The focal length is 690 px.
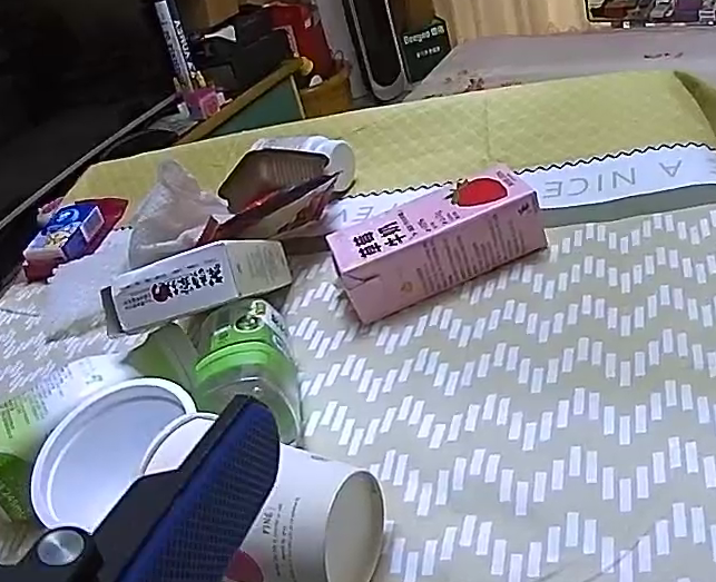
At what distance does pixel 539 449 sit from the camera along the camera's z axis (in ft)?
0.936

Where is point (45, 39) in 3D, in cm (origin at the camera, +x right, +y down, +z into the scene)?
(-100.0, -70.0, 183.6)

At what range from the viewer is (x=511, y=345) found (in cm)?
34.2

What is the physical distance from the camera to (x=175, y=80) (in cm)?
222.4

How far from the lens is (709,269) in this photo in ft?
1.097

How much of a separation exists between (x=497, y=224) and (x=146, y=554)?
32.8cm

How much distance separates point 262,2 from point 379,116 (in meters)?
2.031

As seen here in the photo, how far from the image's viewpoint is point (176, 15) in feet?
6.946

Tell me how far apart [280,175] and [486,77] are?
1.956 meters

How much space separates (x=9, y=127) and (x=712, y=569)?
203.3 centimetres

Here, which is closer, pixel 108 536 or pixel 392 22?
pixel 108 536

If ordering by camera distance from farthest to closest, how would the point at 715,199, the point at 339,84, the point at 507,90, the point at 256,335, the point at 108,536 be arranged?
the point at 339,84
the point at 507,90
the point at 715,199
the point at 256,335
the point at 108,536

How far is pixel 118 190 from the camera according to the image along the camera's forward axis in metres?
0.681

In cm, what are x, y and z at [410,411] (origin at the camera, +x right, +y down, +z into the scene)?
(2.4, 5.8, 32.8)

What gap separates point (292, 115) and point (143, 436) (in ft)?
7.214

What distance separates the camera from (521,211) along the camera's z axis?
1.257 feet

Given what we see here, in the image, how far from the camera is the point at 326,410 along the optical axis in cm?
35.0

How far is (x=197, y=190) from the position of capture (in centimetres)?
46.4

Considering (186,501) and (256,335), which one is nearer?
(186,501)

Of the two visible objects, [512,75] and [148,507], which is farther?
[512,75]

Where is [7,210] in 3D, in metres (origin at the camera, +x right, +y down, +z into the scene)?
(-1.038, -0.191, 1.796)

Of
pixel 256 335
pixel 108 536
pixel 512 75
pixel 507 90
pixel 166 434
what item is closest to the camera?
pixel 108 536

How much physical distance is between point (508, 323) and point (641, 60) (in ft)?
6.501
